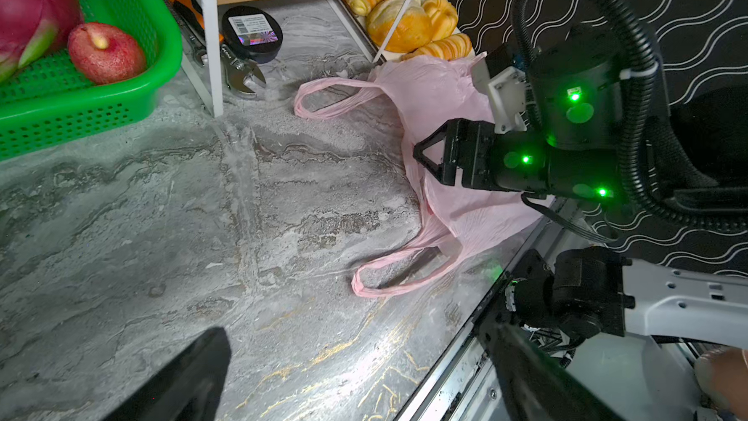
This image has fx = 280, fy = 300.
If the gripper was sweeping leftward in the camera view to line up with the red apple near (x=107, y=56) and stopped now, which describes its error, stopped short or overshot?
stopped short
If the next step is backing off from the red apple, which way, right or left in the camera image, should the gripper head?
right
